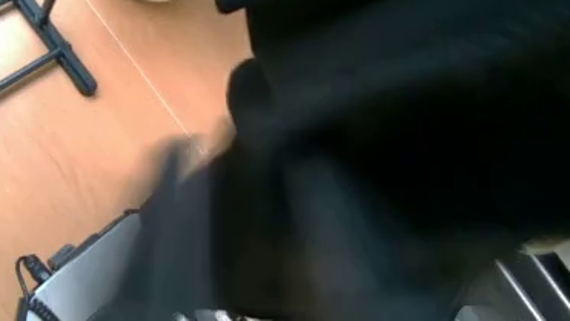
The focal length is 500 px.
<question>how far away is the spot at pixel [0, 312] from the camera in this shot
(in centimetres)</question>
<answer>92.1 centimetres</answer>
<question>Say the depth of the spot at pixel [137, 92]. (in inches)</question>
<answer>48.7 inches</answer>
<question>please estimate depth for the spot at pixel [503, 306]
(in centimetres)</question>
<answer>43.7 centimetres</answer>
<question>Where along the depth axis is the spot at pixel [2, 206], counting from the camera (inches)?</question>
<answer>38.0 inches</answer>
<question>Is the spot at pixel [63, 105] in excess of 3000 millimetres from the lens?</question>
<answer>nope</answer>
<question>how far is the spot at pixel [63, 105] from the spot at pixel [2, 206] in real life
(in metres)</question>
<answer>0.276 metres</answer>
